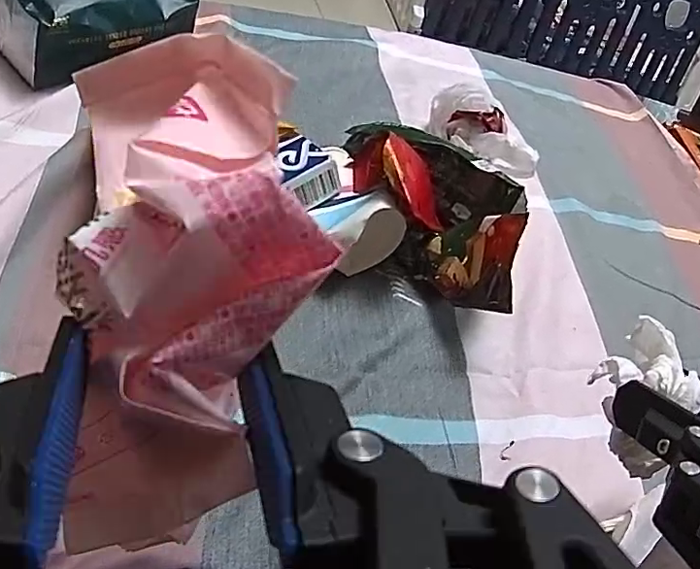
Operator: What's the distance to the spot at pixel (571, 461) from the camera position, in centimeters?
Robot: ~34.2 cm
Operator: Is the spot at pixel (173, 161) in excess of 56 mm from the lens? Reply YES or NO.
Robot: YES
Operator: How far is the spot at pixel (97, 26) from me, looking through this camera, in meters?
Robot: ~0.391 m
